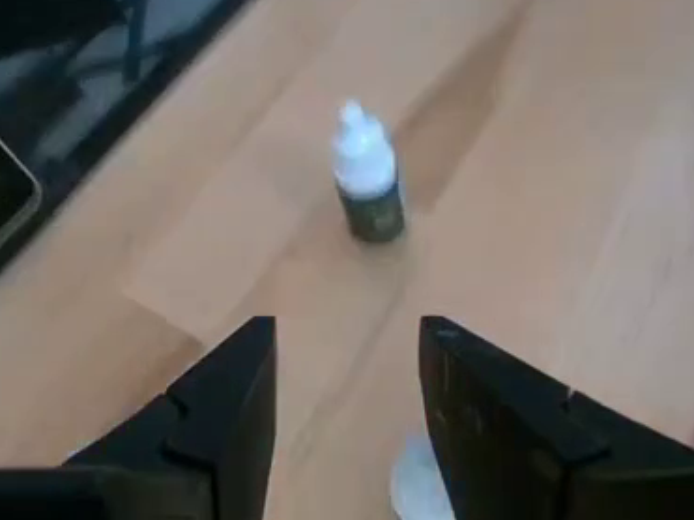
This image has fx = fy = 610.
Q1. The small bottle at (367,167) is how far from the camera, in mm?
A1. 169

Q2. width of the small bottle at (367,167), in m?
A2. 0.017

